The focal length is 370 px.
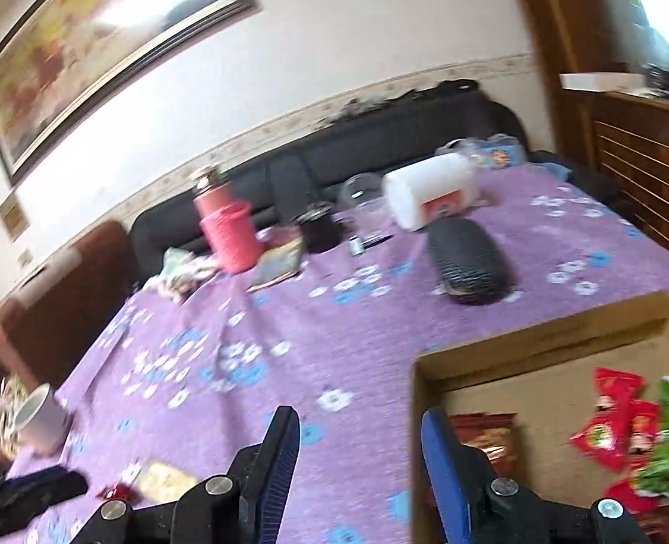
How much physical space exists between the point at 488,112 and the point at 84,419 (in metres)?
1.57

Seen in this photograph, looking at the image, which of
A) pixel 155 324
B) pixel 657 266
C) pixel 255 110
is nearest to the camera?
pixel 657 266

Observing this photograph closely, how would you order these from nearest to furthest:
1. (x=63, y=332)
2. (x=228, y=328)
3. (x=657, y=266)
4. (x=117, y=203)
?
1. (x=657, y=266)
2. (x=228, y=328)
3. (x=63, y=332)
4. (x=117, y=203)

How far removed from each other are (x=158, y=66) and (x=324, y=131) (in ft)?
3.08

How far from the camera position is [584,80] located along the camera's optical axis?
84.9 cm

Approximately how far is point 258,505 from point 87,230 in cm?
233.8

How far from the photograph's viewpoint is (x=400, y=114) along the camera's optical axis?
1.39 meters

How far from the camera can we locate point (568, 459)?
0.506 feet

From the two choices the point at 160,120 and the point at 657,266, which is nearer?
the point at 657,266

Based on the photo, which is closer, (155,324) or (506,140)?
(155,324)

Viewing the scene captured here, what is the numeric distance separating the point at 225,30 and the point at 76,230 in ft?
4.71

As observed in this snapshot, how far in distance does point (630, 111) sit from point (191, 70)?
1.77 m

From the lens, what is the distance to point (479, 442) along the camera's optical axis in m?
0.17

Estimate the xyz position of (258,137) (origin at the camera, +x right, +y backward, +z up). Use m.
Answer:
(-0.365, -1.633, 0.647)

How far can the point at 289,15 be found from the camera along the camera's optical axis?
137.2cm

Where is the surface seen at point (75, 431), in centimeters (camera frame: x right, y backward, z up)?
(-35.2, -36.2, -19.5)

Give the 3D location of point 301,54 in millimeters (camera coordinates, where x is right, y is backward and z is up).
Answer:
(-163, -1458, 1003)

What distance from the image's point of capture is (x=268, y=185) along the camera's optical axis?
1.49 meters

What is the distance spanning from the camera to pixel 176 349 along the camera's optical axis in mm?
457

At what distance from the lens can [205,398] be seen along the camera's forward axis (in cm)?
33.0

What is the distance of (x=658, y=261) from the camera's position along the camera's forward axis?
0.24 meters

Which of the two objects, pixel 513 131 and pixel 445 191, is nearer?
pixel 445 191

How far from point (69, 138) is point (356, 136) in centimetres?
164.0
